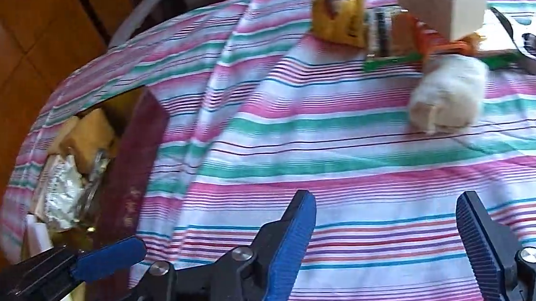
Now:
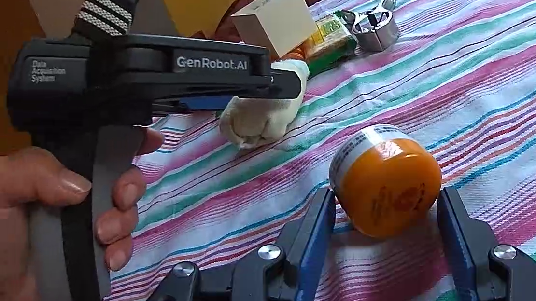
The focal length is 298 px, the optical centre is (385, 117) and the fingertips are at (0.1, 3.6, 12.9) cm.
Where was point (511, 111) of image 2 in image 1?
out of view
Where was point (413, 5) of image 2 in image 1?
out of view
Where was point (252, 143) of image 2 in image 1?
[436, 130]
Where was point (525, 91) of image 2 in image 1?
out of view
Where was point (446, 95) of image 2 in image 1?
out of view
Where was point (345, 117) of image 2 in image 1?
[517, 136]
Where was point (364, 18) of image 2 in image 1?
[521, 33]
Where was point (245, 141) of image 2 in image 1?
[434, 128]
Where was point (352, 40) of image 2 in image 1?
[514, 55]
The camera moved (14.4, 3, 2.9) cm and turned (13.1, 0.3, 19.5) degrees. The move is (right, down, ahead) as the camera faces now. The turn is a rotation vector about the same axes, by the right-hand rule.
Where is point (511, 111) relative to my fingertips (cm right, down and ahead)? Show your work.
Same point in image 1: out of view, so can't triangulate
Estimated depth ≈ 14.7 cm
Right of the camera ≈ 6.7 cm
Down from the camera ≈ -0.3 cm
Offset = (right, down, depth) - fingertips = (6.7, -0.3, 14.7) - (0.1, 3.6, 12.9) = (6.6, -3.9, 1.8) cm
Between the fingers? no
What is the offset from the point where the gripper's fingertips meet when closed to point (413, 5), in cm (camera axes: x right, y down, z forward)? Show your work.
Same point in image 1: out of view, so can't triangulate
Estimated depth ≈ 31.3 cm
Right of the camera ≈ 3.1 cm
Down from the camera ≈ -12.4 cm
Offset = (right, down, depth) - fingertips = (3.1, -12.4, 31.3) - (0.1, 3.6, 12.9) = (3.0, -16.0, 18.4) cm
Between the fingers? no
